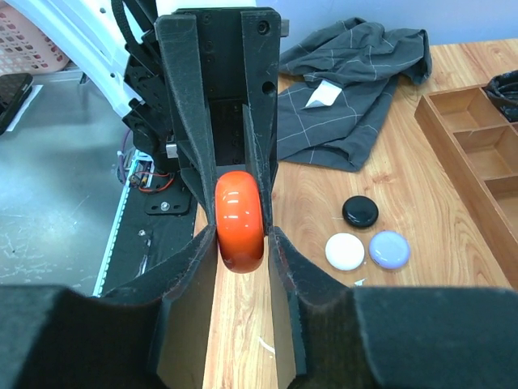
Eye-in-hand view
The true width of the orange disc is 0.020 meters.
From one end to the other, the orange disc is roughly 0.046 meters.
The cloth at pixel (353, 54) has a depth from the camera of 0.552 meters.
